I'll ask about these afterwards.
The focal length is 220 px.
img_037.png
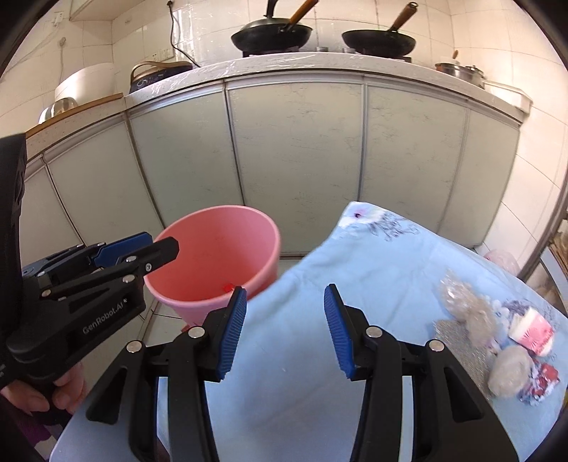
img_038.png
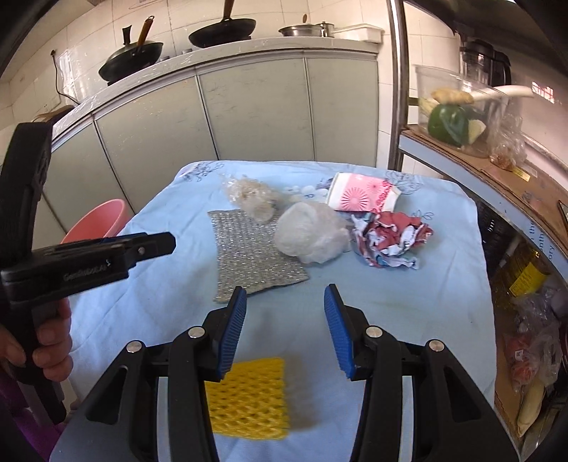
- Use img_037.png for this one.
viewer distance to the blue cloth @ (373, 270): 27.0 centimetres
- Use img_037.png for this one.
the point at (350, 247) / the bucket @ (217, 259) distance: 28.9 centimetres
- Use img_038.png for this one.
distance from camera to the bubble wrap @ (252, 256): 22.2 centimetres
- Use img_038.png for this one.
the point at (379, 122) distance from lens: 91.2 centimetres
